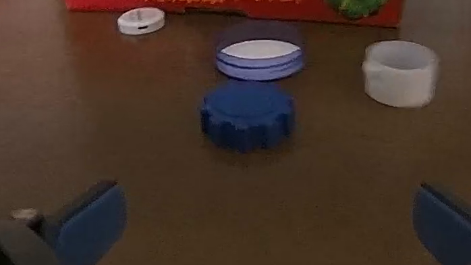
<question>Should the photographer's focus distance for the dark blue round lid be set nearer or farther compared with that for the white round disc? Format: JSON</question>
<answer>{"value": "nearer"}</answer>
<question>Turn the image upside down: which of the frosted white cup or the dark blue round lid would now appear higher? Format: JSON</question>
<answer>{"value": "the dark blue round lid"}</answer>
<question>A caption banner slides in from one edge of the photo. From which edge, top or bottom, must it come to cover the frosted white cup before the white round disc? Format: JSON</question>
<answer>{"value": "bottom"}</answer>
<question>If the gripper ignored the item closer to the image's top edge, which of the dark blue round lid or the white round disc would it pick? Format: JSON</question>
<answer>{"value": "the dark blue round lid"}</answer>
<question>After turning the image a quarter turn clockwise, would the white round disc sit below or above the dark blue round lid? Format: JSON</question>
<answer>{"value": "above"}</answer>
